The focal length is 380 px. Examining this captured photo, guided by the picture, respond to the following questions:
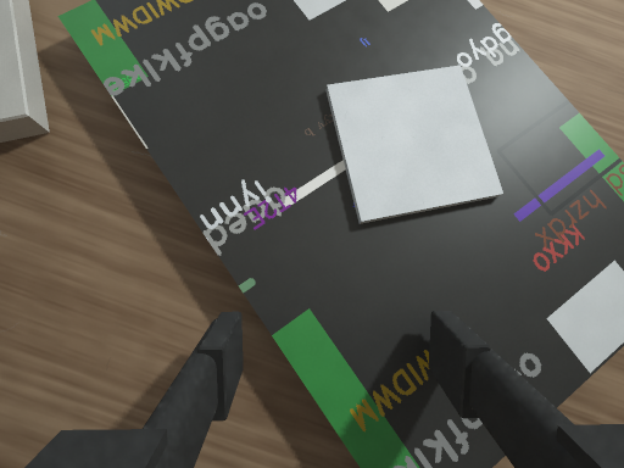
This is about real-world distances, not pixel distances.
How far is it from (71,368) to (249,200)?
0.280 ft

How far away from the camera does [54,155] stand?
0.483 feet

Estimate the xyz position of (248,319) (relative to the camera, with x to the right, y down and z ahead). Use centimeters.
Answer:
(-2.4, 3.2, 13.9)

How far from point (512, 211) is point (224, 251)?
0.356ft

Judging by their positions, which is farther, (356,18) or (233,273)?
(356,18)

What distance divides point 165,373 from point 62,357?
0.036 metres

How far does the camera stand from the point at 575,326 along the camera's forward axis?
0.135 meters

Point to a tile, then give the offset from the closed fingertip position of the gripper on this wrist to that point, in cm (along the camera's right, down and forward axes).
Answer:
(411, 143), offset (2.9, -7.0, 1.7)

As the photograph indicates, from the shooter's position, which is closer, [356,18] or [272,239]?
[272,239]

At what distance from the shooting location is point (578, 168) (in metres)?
0.149

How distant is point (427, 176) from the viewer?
0.140 meters

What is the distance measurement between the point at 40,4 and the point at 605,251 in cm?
25.2

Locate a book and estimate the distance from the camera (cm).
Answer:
(382, 278), 13.4 cm

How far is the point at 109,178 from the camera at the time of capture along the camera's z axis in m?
0.147

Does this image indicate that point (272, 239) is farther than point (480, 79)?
No

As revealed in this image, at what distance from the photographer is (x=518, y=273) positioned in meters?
0.138

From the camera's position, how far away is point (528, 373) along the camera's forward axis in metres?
0.130

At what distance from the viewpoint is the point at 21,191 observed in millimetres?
143

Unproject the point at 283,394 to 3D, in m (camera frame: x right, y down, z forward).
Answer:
(-0.010, 0.057, 0.134)
